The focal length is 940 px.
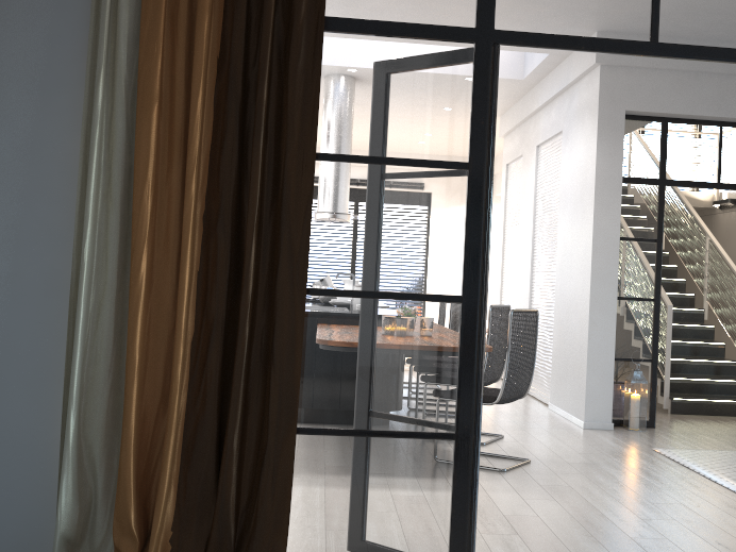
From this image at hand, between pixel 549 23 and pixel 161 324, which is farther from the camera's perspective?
pixel 549 23

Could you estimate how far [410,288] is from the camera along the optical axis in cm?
360

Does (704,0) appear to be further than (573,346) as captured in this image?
No

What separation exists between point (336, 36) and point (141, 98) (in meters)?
0.80

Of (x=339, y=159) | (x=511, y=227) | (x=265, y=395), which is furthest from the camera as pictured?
(x=511, y=227)

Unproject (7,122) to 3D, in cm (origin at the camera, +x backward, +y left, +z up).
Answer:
(-331, 125, 53)

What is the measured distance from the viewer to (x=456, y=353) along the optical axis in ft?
11.8

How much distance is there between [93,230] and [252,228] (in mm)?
541

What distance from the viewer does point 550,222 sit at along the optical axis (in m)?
9.50

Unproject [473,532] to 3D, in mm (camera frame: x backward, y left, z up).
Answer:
(-3598, -403, -971)

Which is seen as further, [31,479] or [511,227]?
[511,227]

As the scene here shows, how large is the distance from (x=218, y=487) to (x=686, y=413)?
6.93m

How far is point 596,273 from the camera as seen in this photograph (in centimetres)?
786

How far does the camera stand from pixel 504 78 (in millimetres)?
9833

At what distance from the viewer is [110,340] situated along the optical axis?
3253mm

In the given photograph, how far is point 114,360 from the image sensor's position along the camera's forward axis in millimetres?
3264

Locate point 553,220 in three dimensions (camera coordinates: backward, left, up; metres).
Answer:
(-9.37, -1.86, 0.56)

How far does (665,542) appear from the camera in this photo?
14.4ft

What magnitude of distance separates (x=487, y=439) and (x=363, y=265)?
3.82 m

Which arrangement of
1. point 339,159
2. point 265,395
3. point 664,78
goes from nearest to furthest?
point 265,395
point 339,159
point 664,78

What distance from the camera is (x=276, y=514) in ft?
10.3

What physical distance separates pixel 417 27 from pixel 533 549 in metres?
2.32

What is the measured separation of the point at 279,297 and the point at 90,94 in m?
0.96
